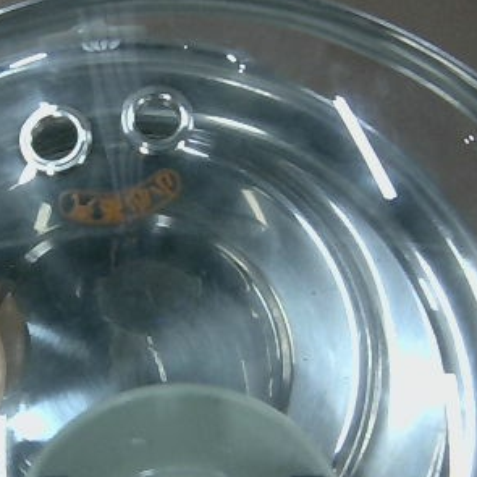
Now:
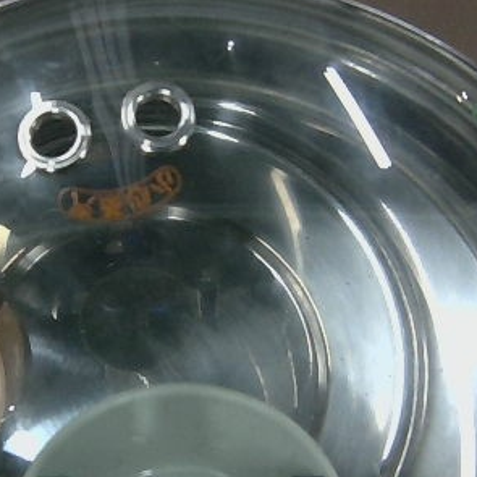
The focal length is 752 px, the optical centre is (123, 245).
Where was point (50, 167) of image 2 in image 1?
[51, 170]
